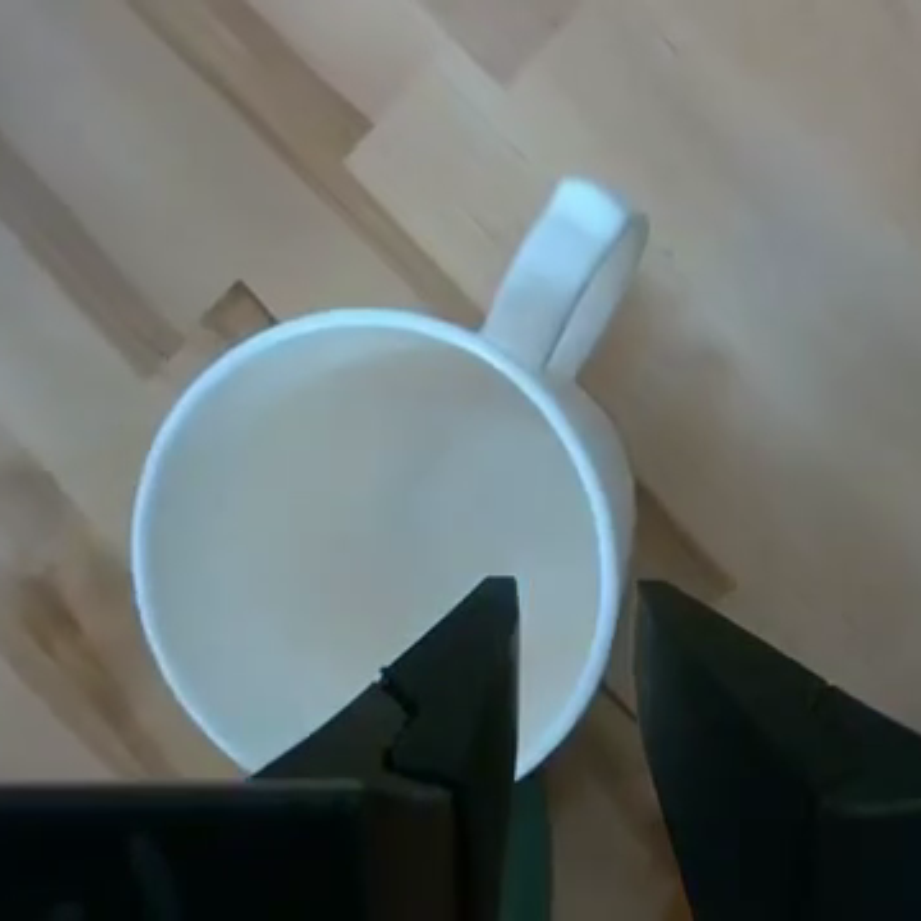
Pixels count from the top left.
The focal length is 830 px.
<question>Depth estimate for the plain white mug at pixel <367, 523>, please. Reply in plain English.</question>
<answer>The estimated depth of the plain white mug at pixel <367, 523> from the camera is 18 centimeters.</answer>
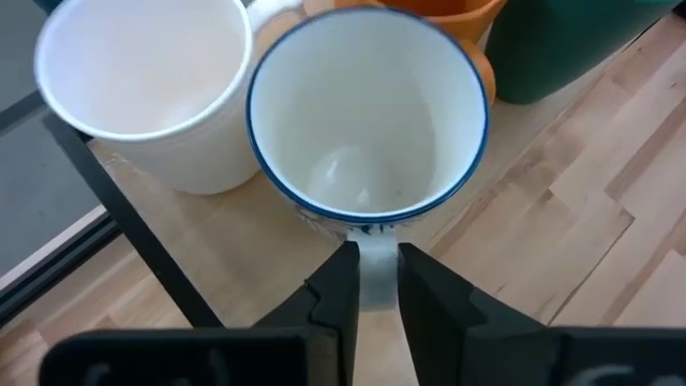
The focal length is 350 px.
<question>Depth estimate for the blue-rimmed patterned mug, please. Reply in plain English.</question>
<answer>The estimated depth of the blue-rimmed patterned mug from the camera is 16 centimeters.</answer>
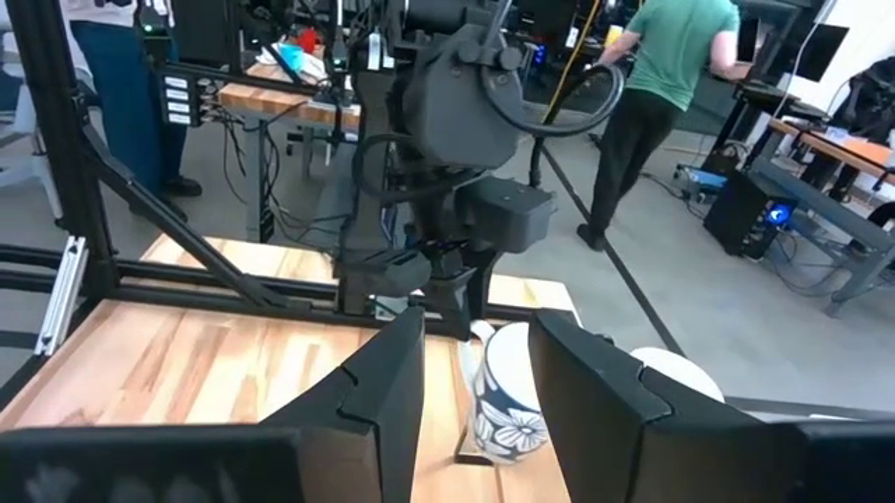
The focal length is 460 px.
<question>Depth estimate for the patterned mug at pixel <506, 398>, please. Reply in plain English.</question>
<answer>The estimated depth of the patterned mug at pixel <506, 398> from the camera is 33 centimeters.</answer>
